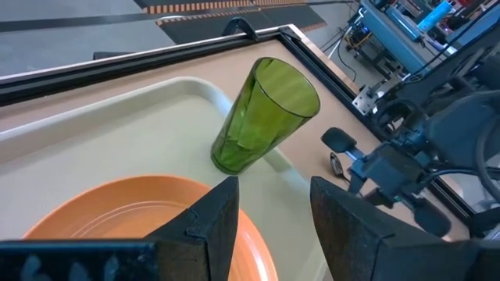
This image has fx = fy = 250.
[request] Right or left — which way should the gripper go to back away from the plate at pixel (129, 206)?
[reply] Right.
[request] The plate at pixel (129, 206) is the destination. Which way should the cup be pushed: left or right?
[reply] Left.
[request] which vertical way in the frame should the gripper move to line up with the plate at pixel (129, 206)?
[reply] Down.
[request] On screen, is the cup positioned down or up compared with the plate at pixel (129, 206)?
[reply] Up.
